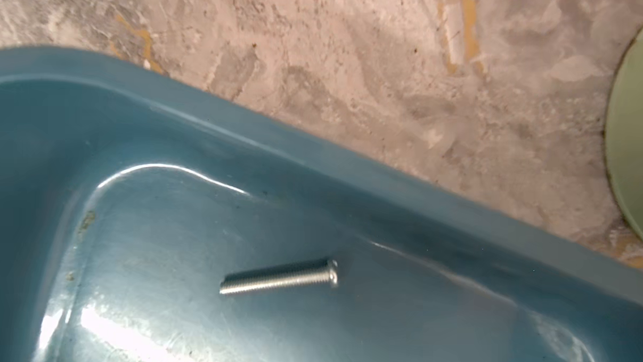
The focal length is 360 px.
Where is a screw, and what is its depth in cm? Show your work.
Pixel: (291, 278)
Endpoints: (223, 280), (337, 273)
Size in pixels = √((337 − 223)² + (280 − 273)²) = 114 px
Real size ≈ 4.2 cm
Distance = focal length × real size / size in pixels = 360 × 4.2 / 114 = 13.3 cm
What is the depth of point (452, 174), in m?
0.133
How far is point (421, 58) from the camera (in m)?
0.129
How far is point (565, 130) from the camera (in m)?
0.132
